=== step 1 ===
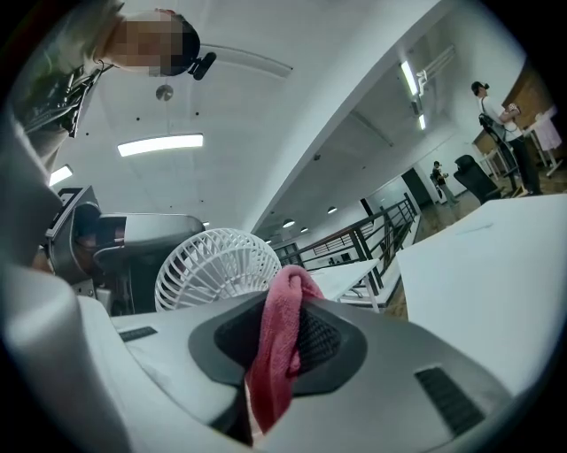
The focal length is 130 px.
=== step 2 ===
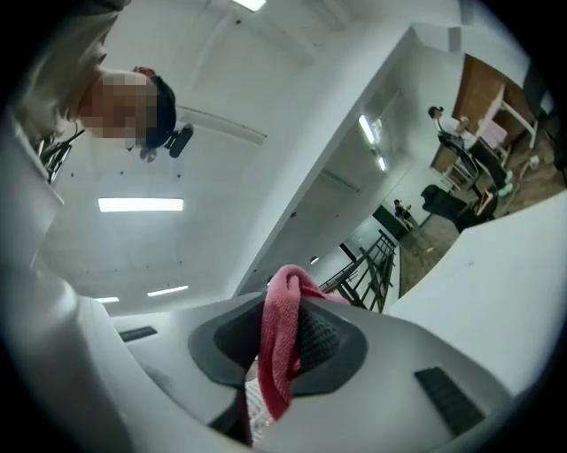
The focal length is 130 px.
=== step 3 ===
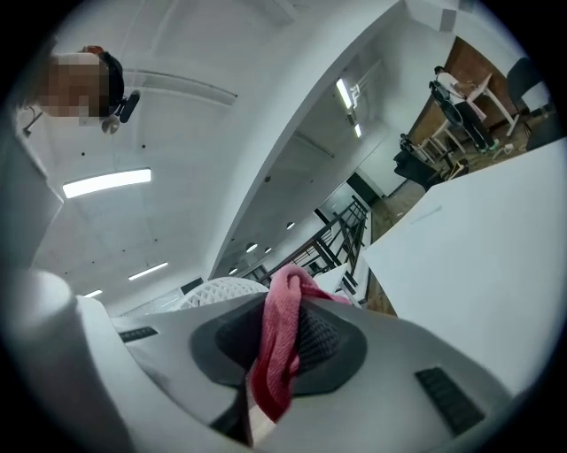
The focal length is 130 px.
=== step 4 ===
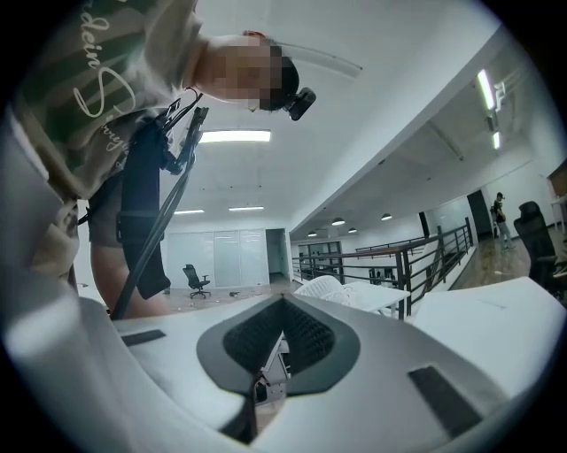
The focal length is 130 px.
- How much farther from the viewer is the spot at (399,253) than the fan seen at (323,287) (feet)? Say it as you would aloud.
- three feet
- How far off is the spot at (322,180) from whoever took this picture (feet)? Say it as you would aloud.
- nine feet
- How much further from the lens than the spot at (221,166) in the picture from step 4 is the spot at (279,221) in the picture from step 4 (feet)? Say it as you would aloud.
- eight feet
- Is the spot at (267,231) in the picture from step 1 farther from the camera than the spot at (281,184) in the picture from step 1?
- yep
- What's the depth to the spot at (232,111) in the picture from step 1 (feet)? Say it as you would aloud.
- six feet
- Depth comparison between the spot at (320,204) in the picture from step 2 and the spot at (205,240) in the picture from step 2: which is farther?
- the spot at (320,204) in the picture from step 2
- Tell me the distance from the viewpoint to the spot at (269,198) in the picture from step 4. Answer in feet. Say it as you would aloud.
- eighteen feet
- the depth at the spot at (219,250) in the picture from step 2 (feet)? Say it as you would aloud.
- thirteen feet
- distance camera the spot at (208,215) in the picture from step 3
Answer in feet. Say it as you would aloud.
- ten feet
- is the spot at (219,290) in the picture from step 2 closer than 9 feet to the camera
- nope
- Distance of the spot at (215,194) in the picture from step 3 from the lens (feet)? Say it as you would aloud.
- eight feet
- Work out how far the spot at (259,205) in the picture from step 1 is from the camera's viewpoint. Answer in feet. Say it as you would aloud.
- eleven feet
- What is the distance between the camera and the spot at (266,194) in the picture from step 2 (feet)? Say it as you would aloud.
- seven feet
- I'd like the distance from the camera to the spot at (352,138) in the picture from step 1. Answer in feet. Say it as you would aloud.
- eleven feet
